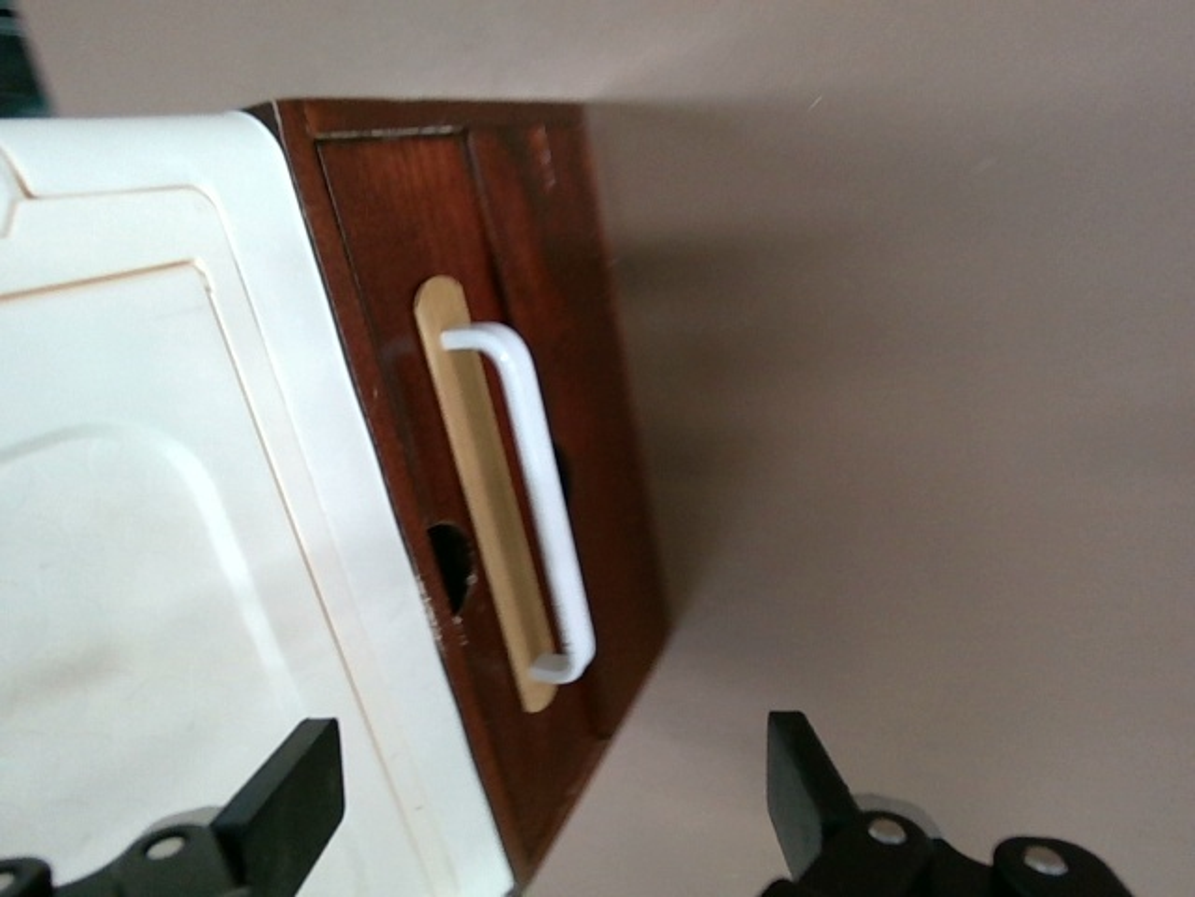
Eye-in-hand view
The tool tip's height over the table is 28.3 centimeters.
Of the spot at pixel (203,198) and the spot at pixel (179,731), the spot at pixel (179,731) is higher.
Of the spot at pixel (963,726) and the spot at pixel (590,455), the spot at pixel (963,726) is lower.
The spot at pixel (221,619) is 28.5 centimeters above the table.
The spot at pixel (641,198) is 0.0 centimeters above the table.
